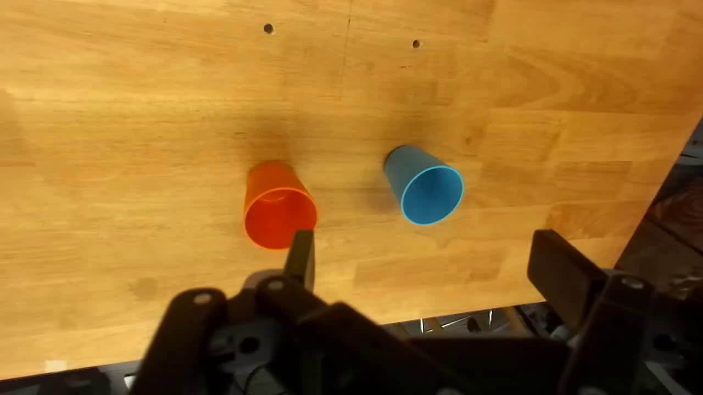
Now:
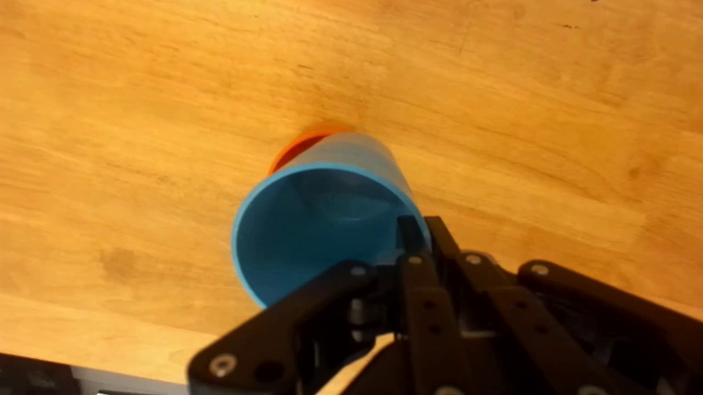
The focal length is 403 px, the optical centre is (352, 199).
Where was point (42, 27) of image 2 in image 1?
[45, 154]
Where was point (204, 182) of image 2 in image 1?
[190, 221]
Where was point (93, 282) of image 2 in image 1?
[129, 305]
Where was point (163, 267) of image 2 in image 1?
[177, 281]
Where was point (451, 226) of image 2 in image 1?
[363, 202]
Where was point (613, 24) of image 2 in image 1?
[431, 58]
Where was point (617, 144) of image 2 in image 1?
[453, 126]
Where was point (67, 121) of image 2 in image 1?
[81, 209]
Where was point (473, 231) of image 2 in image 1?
[379, 200]
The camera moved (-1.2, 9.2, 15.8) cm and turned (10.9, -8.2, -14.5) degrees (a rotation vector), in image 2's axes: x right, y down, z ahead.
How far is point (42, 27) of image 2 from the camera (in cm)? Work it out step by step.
In image 1: (45, 154)
Lens distortion: small
Without the rotation = (45, 154) rotated by (-10.9, 8.2, 14.5) degrees = (141, 170)
Disparity in y = 170 − 27 = 143 px
Pixels from centre = 170 − 199 = -29 px
Depth = (focal length × move down − pixels from centre × move ahead) ÷ disparity = (403 × 9.2 − (-29) × 15.8) ÷ 143 = (3707.6 − (-458.2)) ÷ 143 = 4165.8 ÷ 143 = 29.1 cm
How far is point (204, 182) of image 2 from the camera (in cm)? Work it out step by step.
In image 1: (190, 221)
Lens distortion: small
Without the rotation = (190, 221) rotated by (-10.9, 8.2, 14.5) degrees = (241, 262)
Disparity in y = 262 − 182 = 80 px
Pixels from centre = 262 − 199 = 63 px
Depth = (focal length × move down − pixels from centre × move ahead) ÷ disparity = (403 × 9.2 − 63 × 15.8) ÷ 80 = (3707.6 − 995.4) ÷ 80 = 2712.2 ÷ 80 = 33.9 cm
